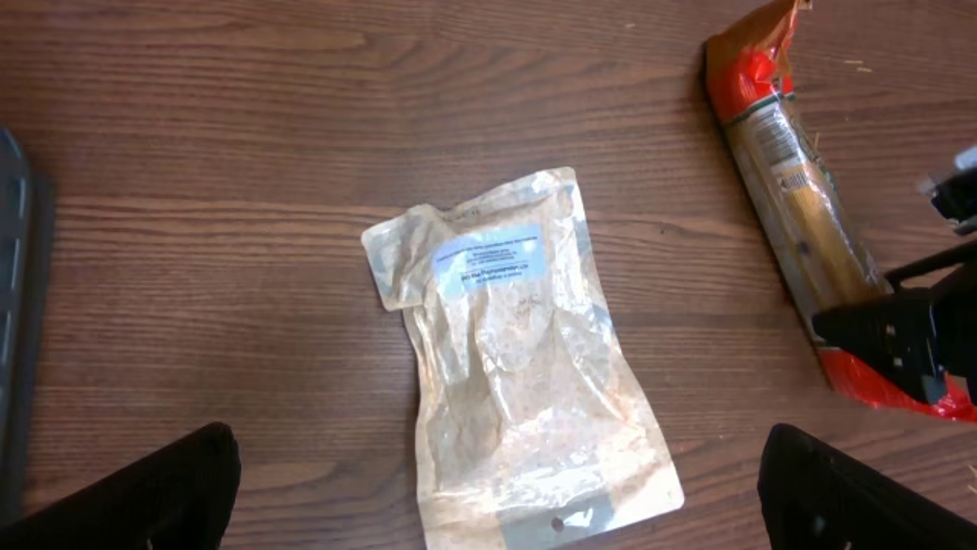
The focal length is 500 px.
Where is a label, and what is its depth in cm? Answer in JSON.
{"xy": [493, 257], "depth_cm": 30.7}
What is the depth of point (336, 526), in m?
0.302
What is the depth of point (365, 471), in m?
0.308
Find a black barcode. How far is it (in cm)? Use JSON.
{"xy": [771, 127], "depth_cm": 34.1}
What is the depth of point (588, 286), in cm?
33.4
